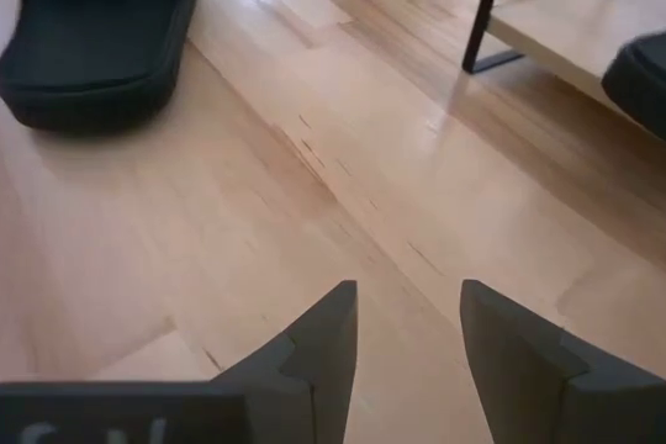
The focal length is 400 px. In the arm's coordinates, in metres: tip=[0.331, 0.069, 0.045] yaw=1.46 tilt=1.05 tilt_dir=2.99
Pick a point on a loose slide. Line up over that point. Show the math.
Loose slide: pixel (96, 56)
Spot straight below the gripper: (391, 369)
Offset right in the image ≈ -0.160 m
Offset up in the image ≈ 0.147 m
Image right, in the arm's axes = (cos(yaw), sin(yaw)) = (cos(1.46), sin(1.46)) = (0.111, 0.994)
Image up, in the arm's axes = (-sin(yaw), cos(yaw)) = (-0.994, 0.111)
Move = offset right · image right + offset up · image up = -0.160 · (0.111, 0.994) + 0.147 · (-0.994, 0.111) = (-0.164, -0.143) m
Goal = tip + move = (0.331, 0.069) + (-0.164, -0.143) = (0.167, -0.074) m
Length of the move = √((-0.164)² + (-0.143)²) = 0.218 m
Already lined up (within 0.02 m)? 0.218 ≥ 0.02, so no
